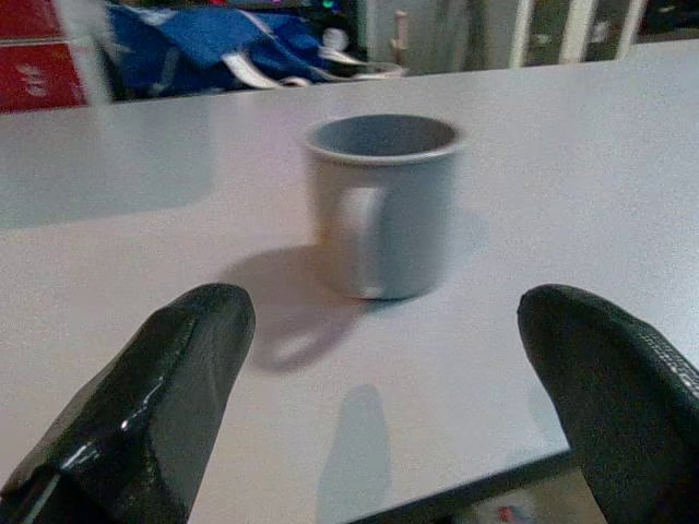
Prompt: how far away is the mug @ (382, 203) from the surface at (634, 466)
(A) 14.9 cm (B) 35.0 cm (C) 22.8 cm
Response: (A) 14.9 cm

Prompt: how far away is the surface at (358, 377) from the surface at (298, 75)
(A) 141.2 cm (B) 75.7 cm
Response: (B) 75.7 cm

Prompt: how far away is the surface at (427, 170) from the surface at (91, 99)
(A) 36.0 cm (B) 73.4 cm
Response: (B) 73.4 cm

